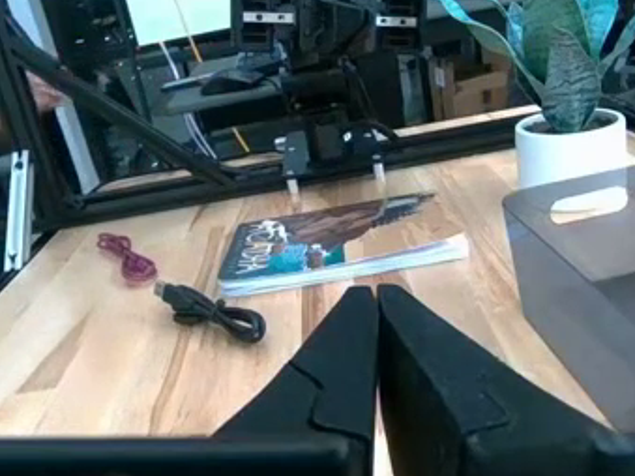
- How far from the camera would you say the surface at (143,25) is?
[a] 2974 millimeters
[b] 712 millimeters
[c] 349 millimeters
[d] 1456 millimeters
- a
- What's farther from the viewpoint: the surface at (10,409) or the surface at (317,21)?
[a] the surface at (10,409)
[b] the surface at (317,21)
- b
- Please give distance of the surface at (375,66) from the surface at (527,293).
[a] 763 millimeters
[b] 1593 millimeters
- a
